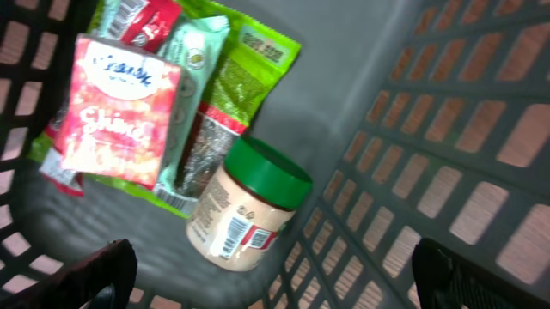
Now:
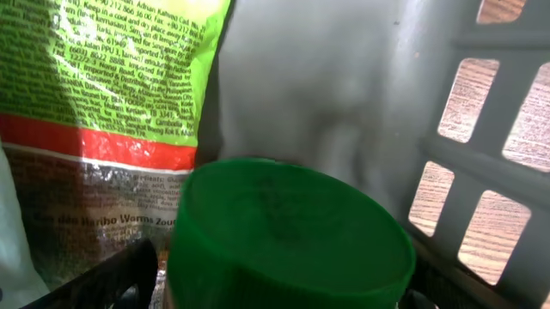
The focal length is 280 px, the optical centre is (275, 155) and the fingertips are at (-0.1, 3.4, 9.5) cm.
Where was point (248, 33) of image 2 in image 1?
[280, 94]
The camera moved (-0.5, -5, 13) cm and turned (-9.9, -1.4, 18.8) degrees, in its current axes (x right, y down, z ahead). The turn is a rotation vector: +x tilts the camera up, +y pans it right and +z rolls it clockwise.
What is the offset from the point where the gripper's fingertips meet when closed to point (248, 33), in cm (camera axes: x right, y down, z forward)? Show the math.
Same point in image 1: (280, 94)
Lens distortion: small, but the point shifts too little to triangulate reliably
Depth ≈ 9.4 cm
Right of the camera = (x − centre x) × depth ÷ focal length = (248 − 275) × 9.4 ÷ 280 = -0.9 cm
Down from the camera = (y − centre y) × depth ÷ focal length = (33 − 155) × 9.4 ÷ 280 = -4.1 cm
Offset = (right, down, depth) − fingertips = (-0.9, -4.1, 9.4) − (-0.1, 3.4, 9.5) = (-0.8, -7.5, -0.1) cm
Between the fingers? no
